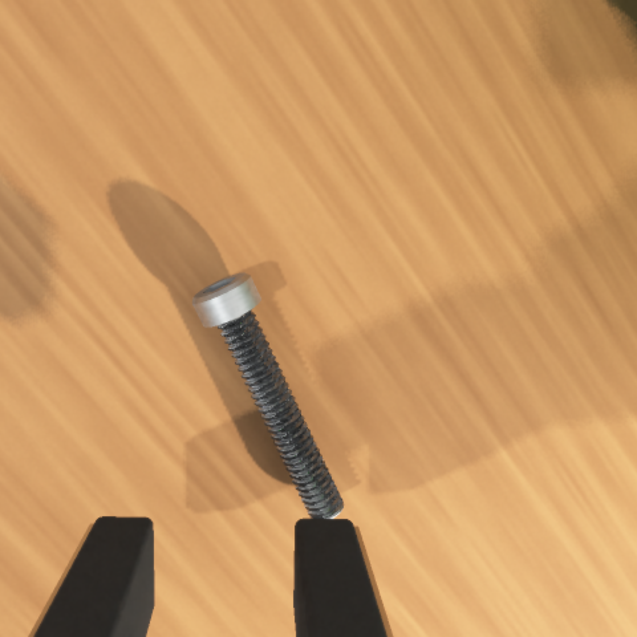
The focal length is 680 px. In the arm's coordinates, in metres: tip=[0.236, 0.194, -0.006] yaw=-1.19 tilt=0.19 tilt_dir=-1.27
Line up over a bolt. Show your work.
Bolt: at (270, 389)
Spot straight below the gripper: (205, 496)
Error right in the image ≈ 0.011 m
Error up in the image ≈ 0.026 m
Image right, in the arm's axes = (cos(yaw), sin(yaw)) = (cos(-1.19), sin(-1.19)) = (0.372, -0.928)
Image up, in the arm's axes = (-sin(yaw), cos(yaw)) = (0.928, 0.372)
Move = error right × image right + error up × image up = 0.011 × (0.372, -0.928) + 0.026 × (0.928, 0.372) = (0.028, -0.001) m
New position = tip + move = (0.236, 0.194) + (0.028, -0.001) = (0.264, 0.193) m
Length of the move = √(0.028² + (-0.001)²) = 0.028 m
Lined up before moving (within 0.02 m)? 0.028 ≥ 0.02, so no
